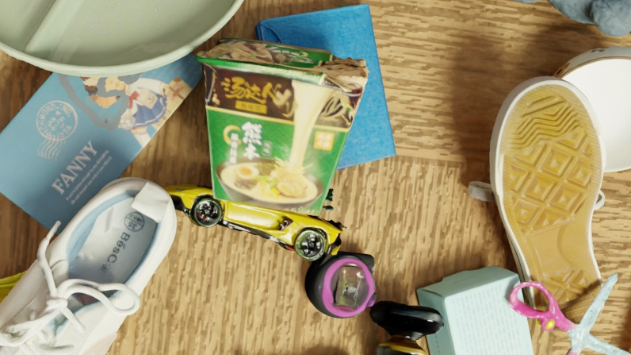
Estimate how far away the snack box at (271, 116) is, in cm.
53.0
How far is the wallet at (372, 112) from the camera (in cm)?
60.4
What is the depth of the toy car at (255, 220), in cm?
57.7
